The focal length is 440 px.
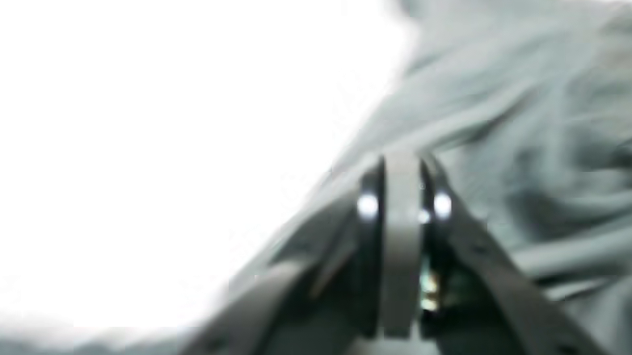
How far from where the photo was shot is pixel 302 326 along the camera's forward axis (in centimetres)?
7.4

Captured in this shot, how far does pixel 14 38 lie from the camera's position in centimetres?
21.8

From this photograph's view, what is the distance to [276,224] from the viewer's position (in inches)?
8.89

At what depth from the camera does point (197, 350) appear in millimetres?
63

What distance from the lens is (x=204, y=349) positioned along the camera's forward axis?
6.3 centimetres

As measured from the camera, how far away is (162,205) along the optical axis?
0.216 meters

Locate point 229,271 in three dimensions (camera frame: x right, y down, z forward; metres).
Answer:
(-0.040, 0.045, 0.216)

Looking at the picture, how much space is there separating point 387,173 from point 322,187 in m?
0.133

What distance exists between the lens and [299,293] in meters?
0.075

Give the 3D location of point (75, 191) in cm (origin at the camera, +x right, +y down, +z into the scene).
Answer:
(-10.2, 0.7, 21.0)

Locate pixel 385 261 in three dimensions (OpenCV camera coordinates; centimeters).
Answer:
(1.5, 1.8, 9.3)

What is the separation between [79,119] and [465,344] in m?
0.199

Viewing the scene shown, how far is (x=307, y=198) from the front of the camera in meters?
0.232

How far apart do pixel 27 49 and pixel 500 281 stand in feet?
0.741

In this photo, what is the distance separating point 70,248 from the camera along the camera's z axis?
0.204 meters
